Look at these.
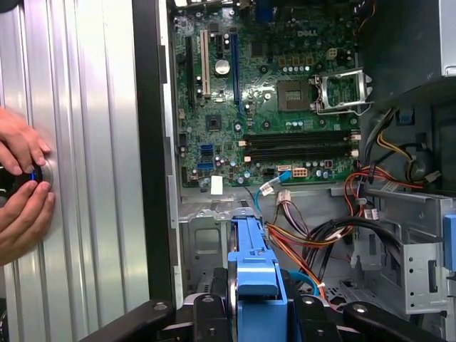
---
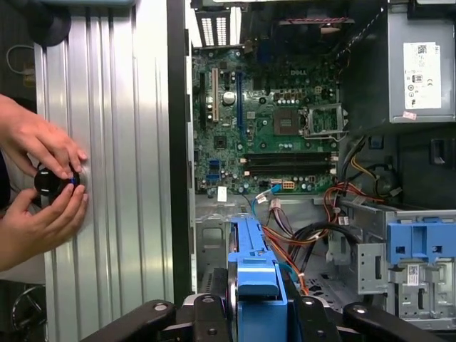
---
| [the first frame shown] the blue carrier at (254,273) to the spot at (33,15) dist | 48.8 centimetres |
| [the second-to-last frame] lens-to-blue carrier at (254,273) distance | 12.2 centimetres |
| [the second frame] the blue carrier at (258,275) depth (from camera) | 12.5 centimetres |
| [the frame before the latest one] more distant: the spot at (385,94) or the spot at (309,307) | The spot at (385,94) |
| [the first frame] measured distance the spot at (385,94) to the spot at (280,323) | 31.3 centimetres |
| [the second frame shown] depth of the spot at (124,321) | 9.8 centimetres |
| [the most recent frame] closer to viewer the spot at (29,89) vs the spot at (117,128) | The spot at (117,128) |
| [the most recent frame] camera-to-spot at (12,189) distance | 55.3 centimetres |
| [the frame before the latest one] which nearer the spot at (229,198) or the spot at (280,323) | The spot at (280,323) |
